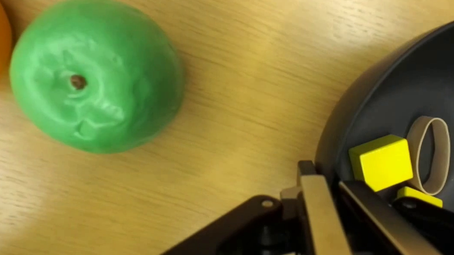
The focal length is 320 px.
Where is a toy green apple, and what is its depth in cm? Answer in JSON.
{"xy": [97, 77], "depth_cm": 13.7}
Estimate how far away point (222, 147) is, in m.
0.222
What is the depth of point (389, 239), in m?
0.093
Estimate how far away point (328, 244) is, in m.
0.090
